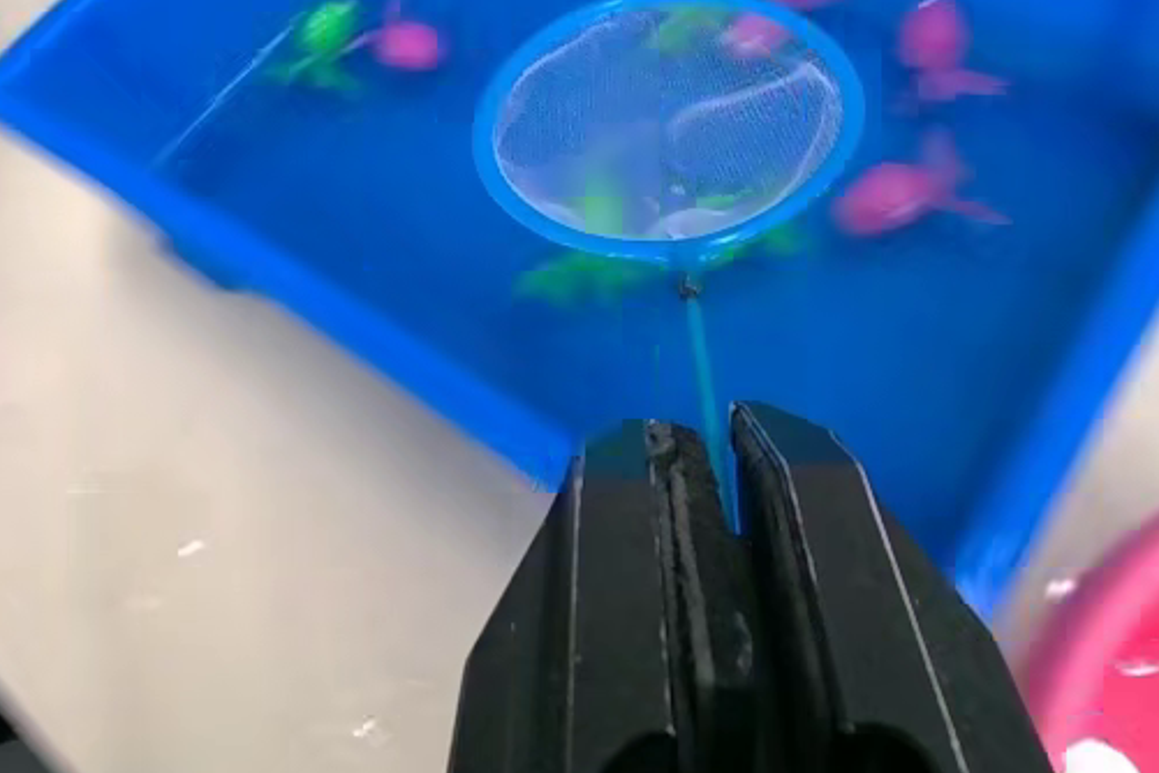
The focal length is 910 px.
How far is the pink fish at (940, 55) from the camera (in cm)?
27.2
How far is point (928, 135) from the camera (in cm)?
24.9
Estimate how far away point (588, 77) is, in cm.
18.3
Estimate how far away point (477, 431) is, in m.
0.19
